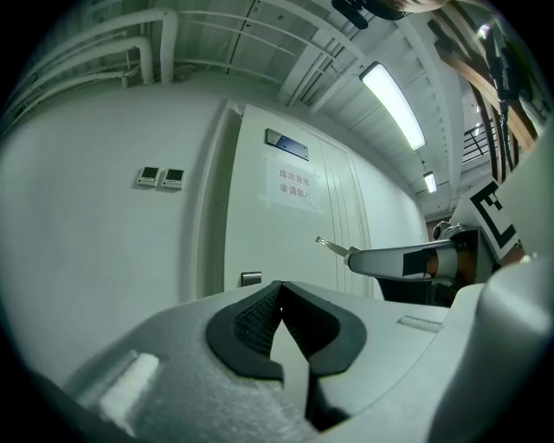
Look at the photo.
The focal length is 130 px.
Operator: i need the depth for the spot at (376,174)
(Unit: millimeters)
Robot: 1269 mm
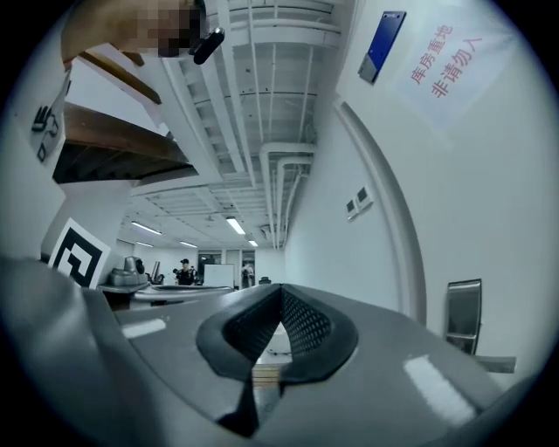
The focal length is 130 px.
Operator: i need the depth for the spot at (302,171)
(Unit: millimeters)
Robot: 1368 mm
